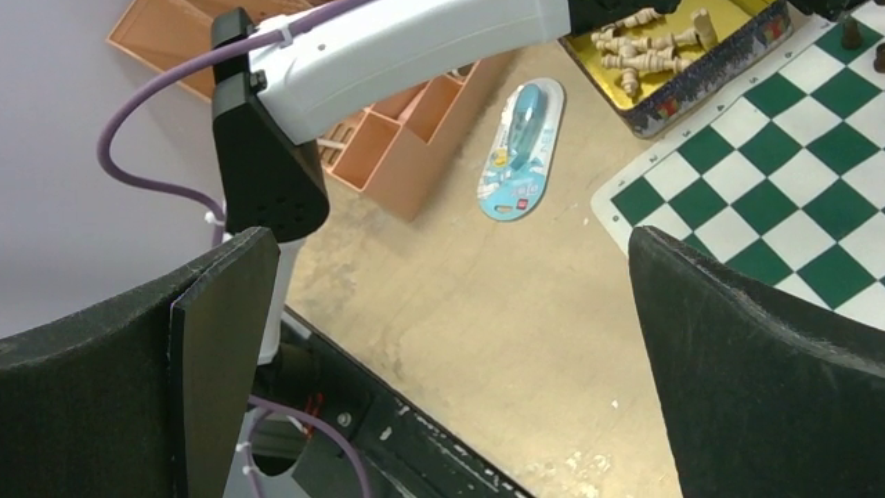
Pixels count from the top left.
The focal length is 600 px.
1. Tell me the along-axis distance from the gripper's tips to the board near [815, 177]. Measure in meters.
About 0.213 m, forward only.
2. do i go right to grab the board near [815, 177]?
yes
